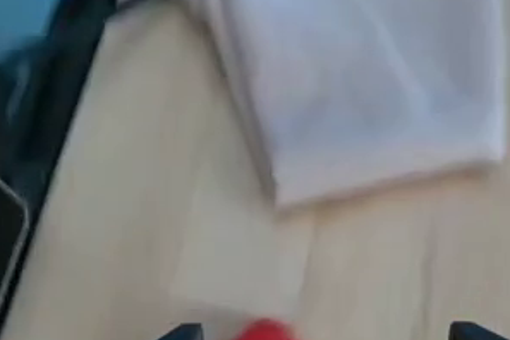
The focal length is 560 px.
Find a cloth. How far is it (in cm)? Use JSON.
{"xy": [356, 60], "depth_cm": 20.2}
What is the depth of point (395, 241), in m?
0.19
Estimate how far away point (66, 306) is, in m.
0.18
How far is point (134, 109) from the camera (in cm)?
20.0
